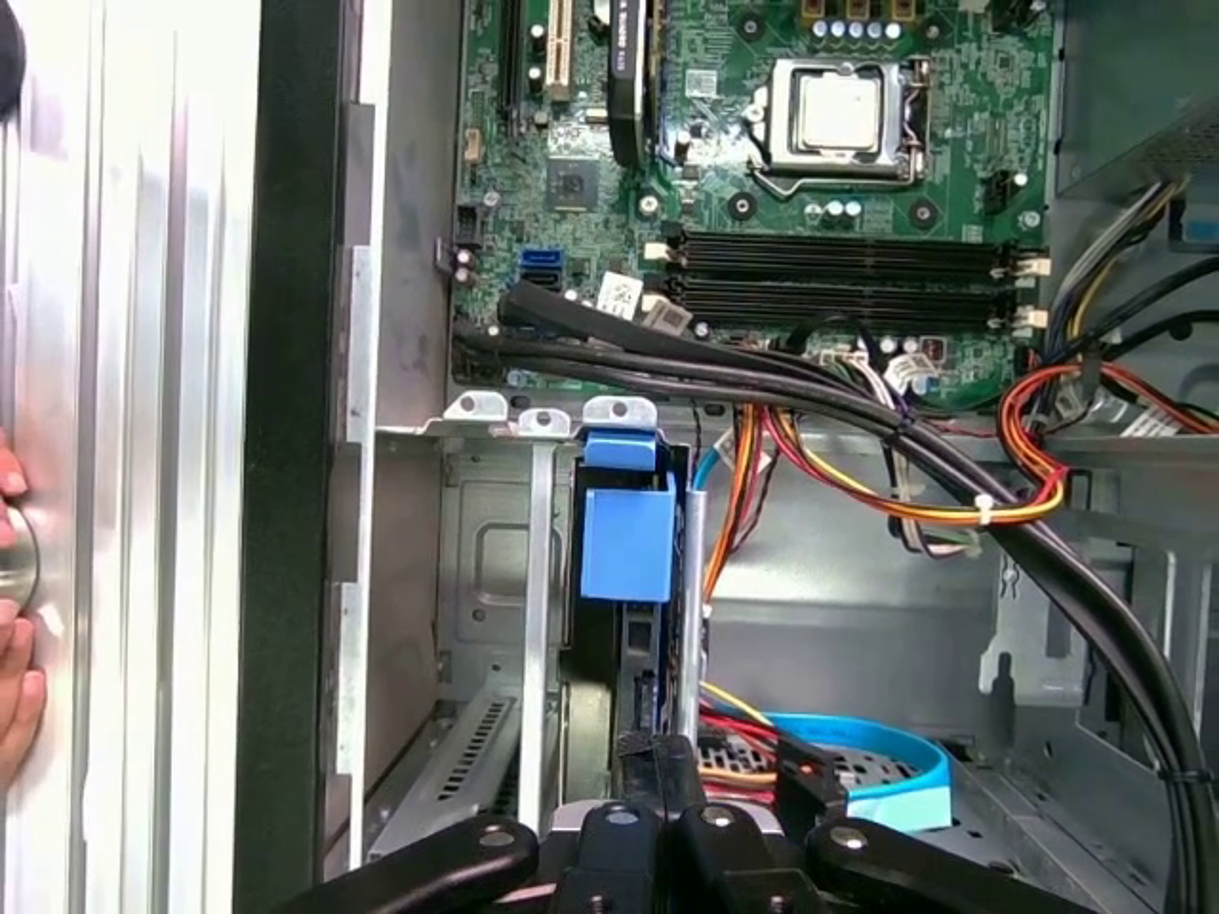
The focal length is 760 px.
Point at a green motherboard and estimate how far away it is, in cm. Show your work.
Location: (543, 181)
Edge pixels: (459, 162), (1046, 162)
Apparent span = 1046 - 459 = 587 px
Physical span ≈ 24.7 cm
Distance from the camera = focal length · physical span / apparent span = 760 · 24.7 / 587 = 32.0 cm
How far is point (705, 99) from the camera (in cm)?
31.5
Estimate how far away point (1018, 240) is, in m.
0.298
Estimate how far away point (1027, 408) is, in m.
0.301
